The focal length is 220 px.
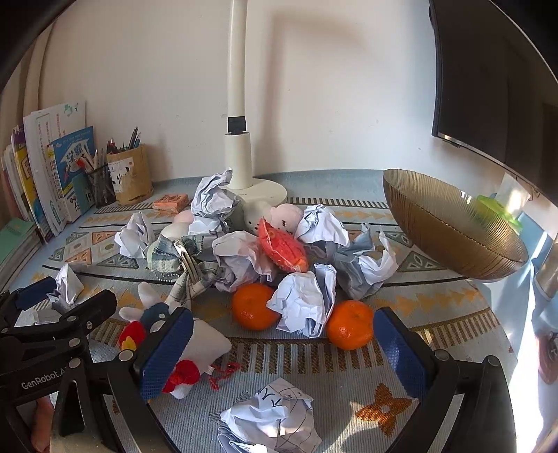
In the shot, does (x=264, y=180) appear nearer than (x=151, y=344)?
No

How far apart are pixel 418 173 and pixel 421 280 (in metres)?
0.233

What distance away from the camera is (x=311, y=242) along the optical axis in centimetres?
19.1

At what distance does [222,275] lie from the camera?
18.3cm

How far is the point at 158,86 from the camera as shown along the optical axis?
0.307 meters

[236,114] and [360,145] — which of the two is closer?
[236,114]

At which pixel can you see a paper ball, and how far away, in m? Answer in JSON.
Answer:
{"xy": [303, 302], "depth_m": 0.134}

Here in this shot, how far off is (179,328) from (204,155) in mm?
418

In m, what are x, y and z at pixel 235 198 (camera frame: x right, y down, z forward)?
(-0.048, -0.051, 0.218)

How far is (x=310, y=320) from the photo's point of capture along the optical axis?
140 mm

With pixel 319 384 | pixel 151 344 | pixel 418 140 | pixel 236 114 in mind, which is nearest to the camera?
pixel 151 344

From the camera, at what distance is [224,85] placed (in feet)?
1.060

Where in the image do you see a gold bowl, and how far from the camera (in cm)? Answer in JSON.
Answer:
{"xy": [446, 230], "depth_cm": 16.3}

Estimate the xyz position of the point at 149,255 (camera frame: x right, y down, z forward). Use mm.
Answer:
(-145, 9, 205)

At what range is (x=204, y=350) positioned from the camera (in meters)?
0.121

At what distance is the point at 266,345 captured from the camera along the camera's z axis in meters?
0.159

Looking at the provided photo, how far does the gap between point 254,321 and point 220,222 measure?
12.0cm

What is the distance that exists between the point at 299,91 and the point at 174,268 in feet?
1.240

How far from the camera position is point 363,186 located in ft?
1.371
